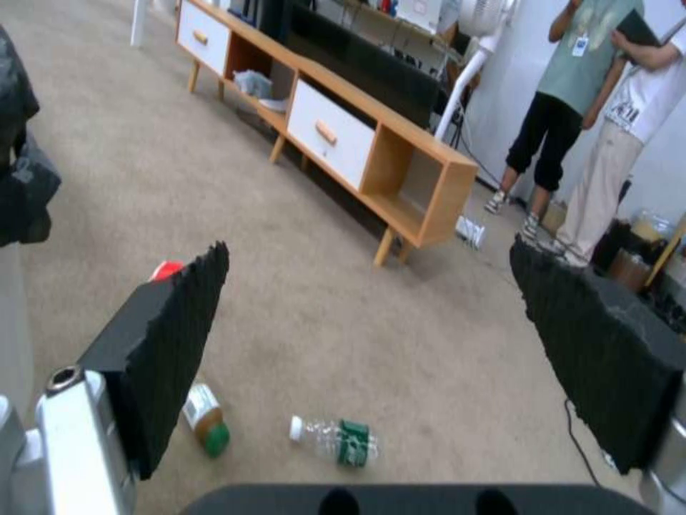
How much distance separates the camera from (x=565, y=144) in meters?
2.72

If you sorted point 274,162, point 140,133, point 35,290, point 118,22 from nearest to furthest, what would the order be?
point 35,290 < point 140,133 < point 274,162 < point 118,22

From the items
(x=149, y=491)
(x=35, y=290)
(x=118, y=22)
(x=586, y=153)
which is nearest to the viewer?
(x=149, y=491)

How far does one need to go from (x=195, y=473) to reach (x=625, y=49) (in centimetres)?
304.0

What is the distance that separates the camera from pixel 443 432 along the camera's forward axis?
33.26 inches

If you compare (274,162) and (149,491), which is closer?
(149,491)

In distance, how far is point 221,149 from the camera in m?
1.57

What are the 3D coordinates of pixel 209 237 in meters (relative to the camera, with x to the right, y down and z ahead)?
(-0.406, -0.043, 1.043)

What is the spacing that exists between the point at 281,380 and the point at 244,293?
0.24m

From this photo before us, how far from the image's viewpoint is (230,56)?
1.77 meters

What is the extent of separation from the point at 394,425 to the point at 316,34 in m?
1.59

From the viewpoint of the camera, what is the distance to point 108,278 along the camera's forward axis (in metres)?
0.78

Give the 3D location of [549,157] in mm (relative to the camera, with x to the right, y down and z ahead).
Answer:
(1658, -598, 2790)

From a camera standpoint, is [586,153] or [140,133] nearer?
[140,133]

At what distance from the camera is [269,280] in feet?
3.31

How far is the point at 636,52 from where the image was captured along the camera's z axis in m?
2.26

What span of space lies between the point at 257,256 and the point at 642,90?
2.59 m

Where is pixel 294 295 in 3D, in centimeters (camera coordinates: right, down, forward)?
(-14.5, 8.4, 100.6)

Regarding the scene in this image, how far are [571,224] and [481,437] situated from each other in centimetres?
221.9

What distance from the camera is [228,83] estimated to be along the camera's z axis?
1.79 m

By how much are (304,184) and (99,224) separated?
0.92m

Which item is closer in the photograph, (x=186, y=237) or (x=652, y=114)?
(x=186, y=237)

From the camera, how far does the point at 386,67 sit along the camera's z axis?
161.8 centimetres
